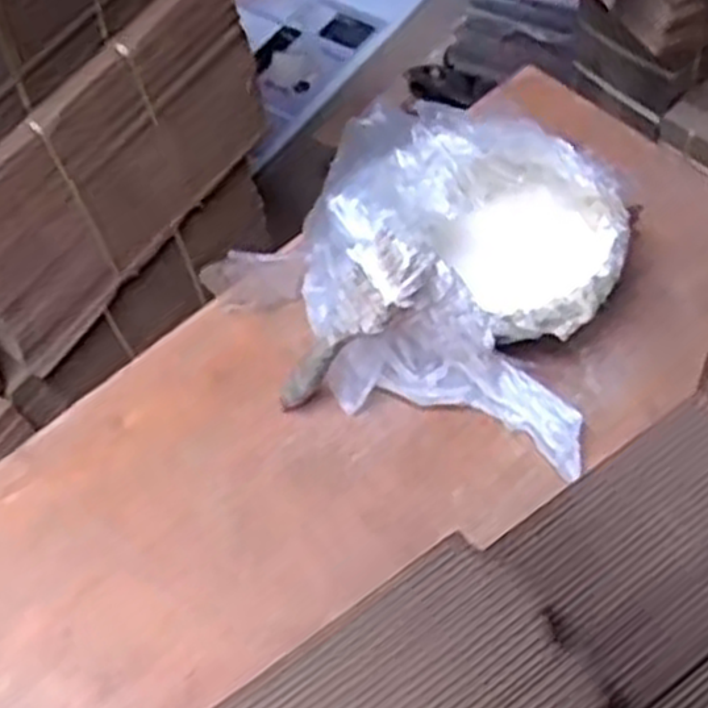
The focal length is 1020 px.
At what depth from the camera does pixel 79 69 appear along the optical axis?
1.19 metres

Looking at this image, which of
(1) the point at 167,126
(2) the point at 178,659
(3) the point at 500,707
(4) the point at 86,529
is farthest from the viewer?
(1) the point at 167,126

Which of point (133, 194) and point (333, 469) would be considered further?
point (133, 194)

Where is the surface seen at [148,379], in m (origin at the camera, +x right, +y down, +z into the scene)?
(-0.166, 0.021, 0.836)

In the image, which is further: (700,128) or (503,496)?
(700,128)

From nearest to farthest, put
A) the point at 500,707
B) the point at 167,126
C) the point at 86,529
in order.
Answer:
the point at 500,707 → the point at 86,529 → the point at 167,126

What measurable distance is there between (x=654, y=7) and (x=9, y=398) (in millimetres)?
967

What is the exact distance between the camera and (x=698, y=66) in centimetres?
148.1

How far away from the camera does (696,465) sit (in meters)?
0.29

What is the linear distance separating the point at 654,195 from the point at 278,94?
1346 mm

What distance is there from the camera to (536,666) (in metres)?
0.24

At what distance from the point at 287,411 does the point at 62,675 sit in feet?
0.82

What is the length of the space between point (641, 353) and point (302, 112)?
137.2cm

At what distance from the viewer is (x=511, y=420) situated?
77.7cm

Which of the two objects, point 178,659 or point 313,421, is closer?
point 178,659

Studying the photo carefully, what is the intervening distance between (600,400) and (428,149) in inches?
9.40

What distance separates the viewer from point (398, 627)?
25.0cm

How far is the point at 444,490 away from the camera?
75.4 cm

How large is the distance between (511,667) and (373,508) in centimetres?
50.7

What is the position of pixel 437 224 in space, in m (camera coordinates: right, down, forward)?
(0.066, -0.101, 0.798)

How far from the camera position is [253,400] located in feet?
2.67

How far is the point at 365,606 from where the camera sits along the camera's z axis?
0.26 m

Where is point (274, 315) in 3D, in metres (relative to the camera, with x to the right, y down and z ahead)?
(-0.066, -0.032, 0.859)
